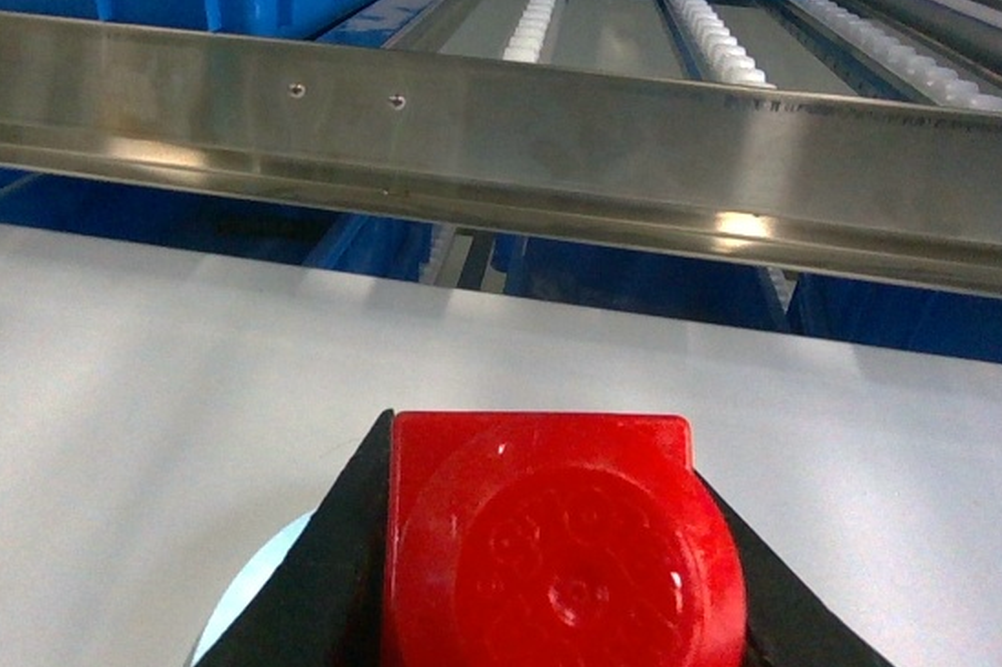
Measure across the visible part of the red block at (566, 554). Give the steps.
Physical span ~ 3.2 cm
Opposite edges: (388, 554), (735, 554)
Span in pixels = 735 - 388 = 347 px
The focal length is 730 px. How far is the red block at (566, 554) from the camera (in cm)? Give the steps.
Depth = focal length * physical span / span in pixels = 730 * 3.2 / 347 = 6.7 cm
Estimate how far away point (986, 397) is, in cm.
45.4
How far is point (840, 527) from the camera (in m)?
0.38
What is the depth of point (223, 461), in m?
0.40
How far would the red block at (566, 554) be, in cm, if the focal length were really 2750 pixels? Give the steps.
Depth = focal length * physical span / span in pixels = 2750 * 3.2 / 347 = 25.4 cm
